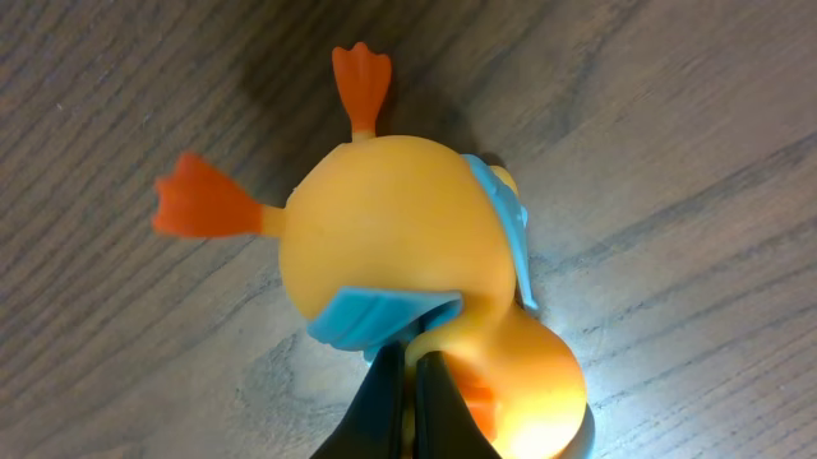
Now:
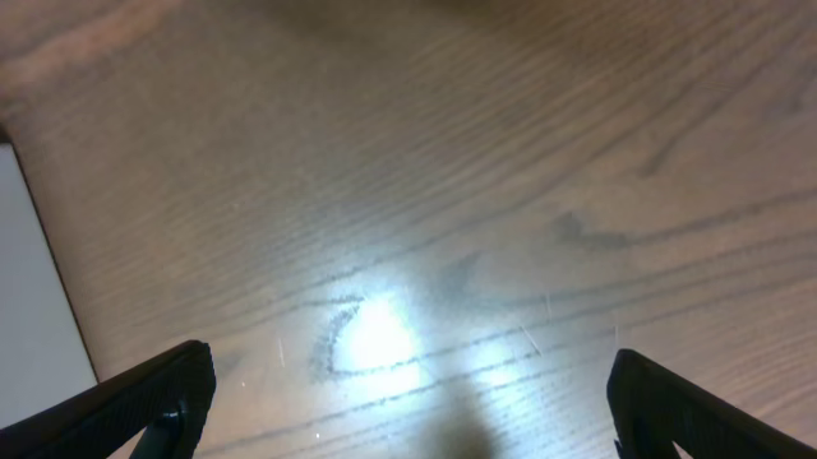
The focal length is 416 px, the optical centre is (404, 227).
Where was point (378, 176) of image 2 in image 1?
[84, 240]
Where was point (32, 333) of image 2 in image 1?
out of view
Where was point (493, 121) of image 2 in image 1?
[238, 101]
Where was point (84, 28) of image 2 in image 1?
out of view
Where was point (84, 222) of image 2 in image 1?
out of view
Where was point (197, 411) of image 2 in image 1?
on the gripper
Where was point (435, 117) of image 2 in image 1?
[136, 118]
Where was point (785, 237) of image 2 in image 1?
out of view
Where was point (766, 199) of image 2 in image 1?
[812, 132]
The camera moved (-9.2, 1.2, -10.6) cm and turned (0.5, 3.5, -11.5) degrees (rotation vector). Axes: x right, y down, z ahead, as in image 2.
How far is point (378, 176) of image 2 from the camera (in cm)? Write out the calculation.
Same point in image 1: (84, 240)
Lens distortion: small
Corrected for the turn = (84, 240) rotated by (-0.5, -3.5, 11.5) degrees = (46, 174)
Disparity in x = 46 - 378 = -332 px
Pixels from centre = 46 - 404 = -358 px
Depth = (focal length · move right - pixels from centre · move ahead) / disparity = (416 · (-9.2) - (-358) · (-10.6)) / (-332) = (-3827.2 - 3794.8) / (-332) = -7622 / (-332) = 23.0 cm
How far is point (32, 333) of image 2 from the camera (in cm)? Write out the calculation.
Same point in image 1: out of view, so can't triangulate
Estimated depth ≈ 25.6 cm
